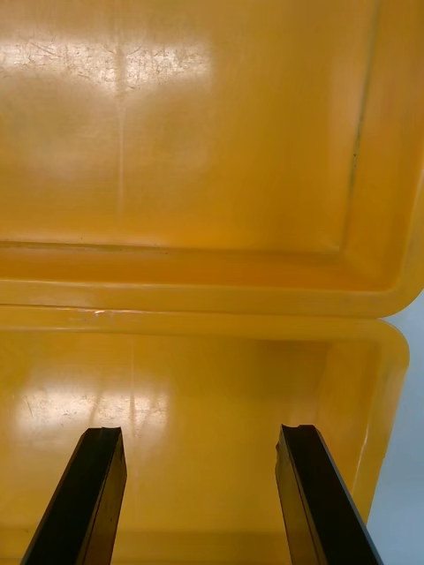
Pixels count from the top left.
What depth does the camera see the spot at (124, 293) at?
18.1 cm
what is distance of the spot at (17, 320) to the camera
18.5 cm
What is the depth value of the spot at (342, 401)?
23.9 cm
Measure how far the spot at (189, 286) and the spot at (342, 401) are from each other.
14.4 cm
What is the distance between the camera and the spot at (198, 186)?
22.9 cm
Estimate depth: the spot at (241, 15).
20.1 cm
